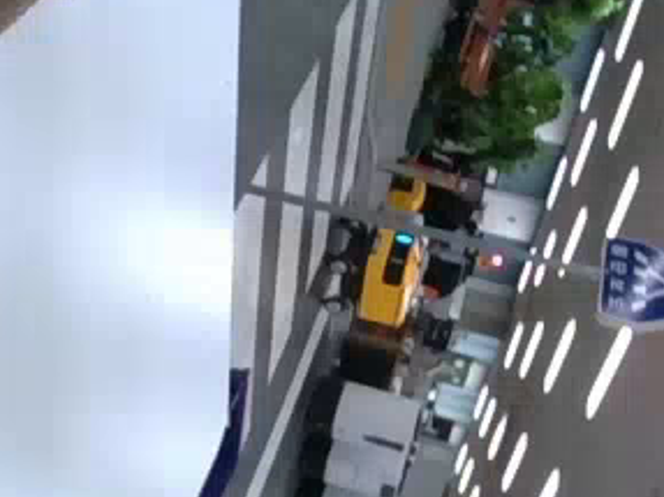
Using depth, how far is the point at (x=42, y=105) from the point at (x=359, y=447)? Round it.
about 8.8 meters
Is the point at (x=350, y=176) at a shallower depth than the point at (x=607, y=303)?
no
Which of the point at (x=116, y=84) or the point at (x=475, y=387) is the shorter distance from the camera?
the point at (x=116, y=84)
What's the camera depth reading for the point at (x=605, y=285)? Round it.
about 3.4 meters
